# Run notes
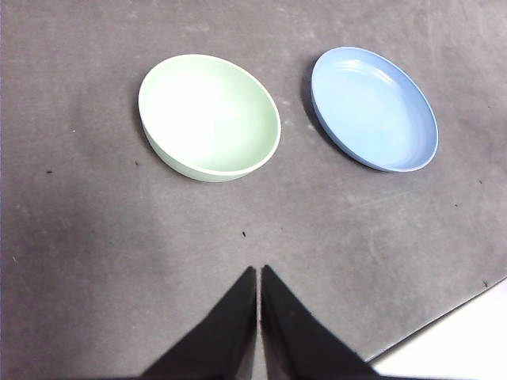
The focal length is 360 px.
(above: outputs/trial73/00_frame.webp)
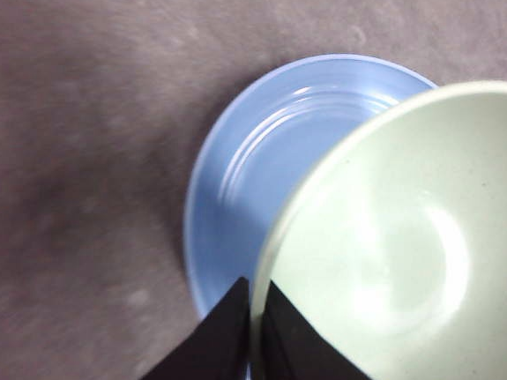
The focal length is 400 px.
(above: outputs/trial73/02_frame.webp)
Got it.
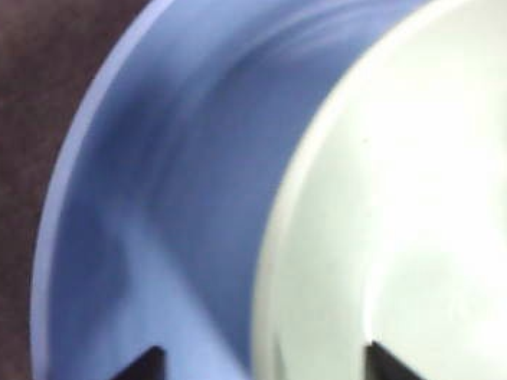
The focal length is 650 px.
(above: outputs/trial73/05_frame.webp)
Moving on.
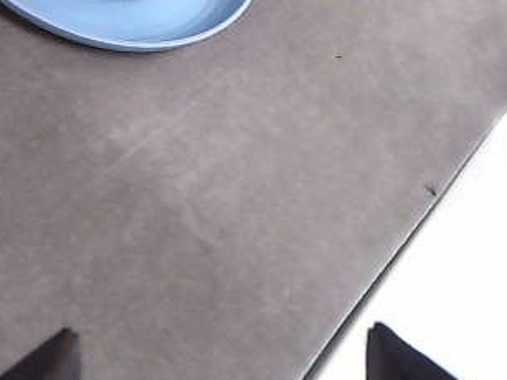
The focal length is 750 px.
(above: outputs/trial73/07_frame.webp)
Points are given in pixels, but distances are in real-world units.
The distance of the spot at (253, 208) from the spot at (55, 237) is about 11 cm.
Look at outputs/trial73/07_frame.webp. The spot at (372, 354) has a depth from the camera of 12 cm.
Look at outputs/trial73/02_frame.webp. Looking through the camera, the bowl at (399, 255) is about 16 cm away.
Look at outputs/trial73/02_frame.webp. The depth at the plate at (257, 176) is 22 cm.
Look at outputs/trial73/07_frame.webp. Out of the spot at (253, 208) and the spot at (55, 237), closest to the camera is the spot at (55, 237).
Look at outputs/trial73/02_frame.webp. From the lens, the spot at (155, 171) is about 21 cm away.
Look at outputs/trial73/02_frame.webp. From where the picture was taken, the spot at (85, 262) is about 19 cm away.
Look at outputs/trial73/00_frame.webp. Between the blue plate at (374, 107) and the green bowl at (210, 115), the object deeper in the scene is the blue plate.
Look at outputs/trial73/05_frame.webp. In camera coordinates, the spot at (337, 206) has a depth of 14 cm.
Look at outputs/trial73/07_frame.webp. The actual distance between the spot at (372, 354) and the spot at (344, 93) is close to 38 cm.
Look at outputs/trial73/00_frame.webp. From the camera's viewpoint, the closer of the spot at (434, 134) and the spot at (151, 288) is the spot at (151, 288).
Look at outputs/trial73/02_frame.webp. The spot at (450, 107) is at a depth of 12 cm.
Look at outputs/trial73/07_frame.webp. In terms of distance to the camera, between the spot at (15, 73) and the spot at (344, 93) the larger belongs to the spot at (344, 93).
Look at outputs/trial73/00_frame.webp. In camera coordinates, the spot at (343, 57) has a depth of 51 cm.
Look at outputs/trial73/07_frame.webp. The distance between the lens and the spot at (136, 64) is 43 cm.
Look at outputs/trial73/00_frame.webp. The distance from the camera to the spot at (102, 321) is 28 cm.
